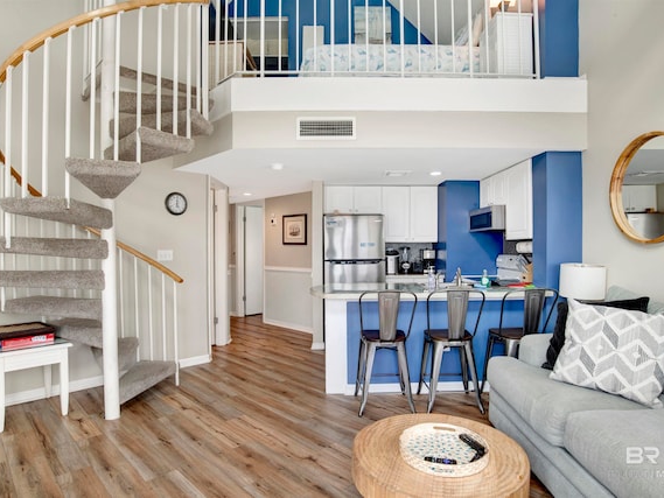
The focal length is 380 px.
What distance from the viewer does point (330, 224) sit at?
4.73 metres

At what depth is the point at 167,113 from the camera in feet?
9.31

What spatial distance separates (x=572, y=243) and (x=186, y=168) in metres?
3.67

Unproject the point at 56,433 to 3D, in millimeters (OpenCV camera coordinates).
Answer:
(-1857, 1243, 2540)

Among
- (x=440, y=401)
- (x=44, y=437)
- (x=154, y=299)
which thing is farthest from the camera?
(x=154, y=299)

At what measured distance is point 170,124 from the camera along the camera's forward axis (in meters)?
2.87

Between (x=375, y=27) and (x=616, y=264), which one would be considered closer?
(x=616, y=264)

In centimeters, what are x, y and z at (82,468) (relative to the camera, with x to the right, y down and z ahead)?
(-142, 125, 215)

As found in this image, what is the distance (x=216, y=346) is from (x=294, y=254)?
1743mm

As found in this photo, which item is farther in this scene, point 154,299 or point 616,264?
point 154,299

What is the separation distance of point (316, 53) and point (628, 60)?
2357 millimetres

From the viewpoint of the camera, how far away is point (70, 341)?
2.99 meters

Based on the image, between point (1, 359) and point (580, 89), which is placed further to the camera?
point (580, 89)

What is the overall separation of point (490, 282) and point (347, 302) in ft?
4.82

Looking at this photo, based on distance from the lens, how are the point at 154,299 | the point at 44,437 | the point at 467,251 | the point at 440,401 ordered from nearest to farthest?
the point at 44,437
the point at 440,401
the point at 154,299
the point at 467,251

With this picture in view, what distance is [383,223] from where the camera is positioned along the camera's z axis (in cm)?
478

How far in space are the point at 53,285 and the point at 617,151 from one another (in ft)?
13.8

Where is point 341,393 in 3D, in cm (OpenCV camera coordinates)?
(8, 124, 325)

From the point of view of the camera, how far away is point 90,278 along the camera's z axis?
2652mm

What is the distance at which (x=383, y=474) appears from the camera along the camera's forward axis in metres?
1.35

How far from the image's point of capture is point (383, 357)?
330 cm

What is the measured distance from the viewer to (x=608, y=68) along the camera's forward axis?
2.91m

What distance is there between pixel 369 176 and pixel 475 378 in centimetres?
247
